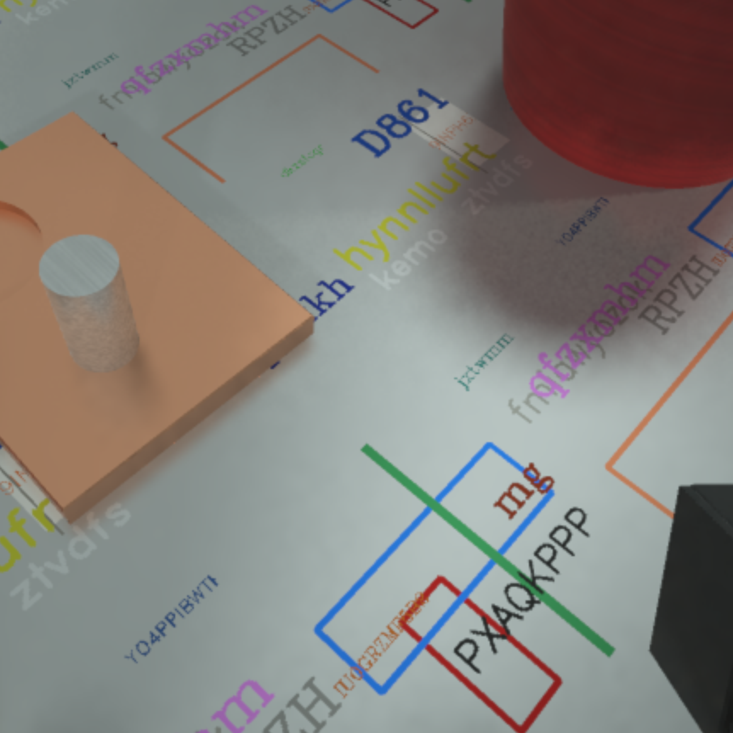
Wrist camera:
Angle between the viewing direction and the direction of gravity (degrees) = 33
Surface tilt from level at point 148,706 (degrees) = 0
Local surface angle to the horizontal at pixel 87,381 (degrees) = 1
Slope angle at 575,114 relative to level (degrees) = 79
